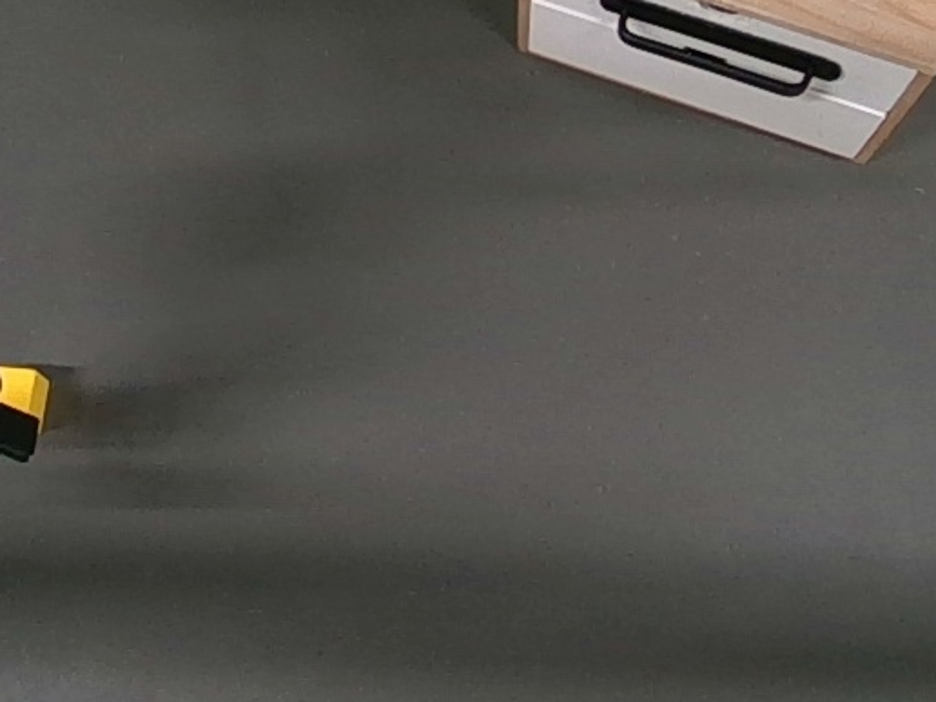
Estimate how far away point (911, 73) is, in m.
0.92
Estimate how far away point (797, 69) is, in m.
0.96
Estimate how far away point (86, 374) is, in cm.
106.5
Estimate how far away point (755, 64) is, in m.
0.99
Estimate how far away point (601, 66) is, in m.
1.10
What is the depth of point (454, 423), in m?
1.04
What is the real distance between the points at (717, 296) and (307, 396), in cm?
37.8
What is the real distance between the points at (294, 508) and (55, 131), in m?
0.43
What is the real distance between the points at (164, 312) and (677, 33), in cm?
52.2
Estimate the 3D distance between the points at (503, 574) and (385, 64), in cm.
48.6
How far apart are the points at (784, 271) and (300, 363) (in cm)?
44.4
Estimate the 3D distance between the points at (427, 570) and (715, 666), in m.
0.25
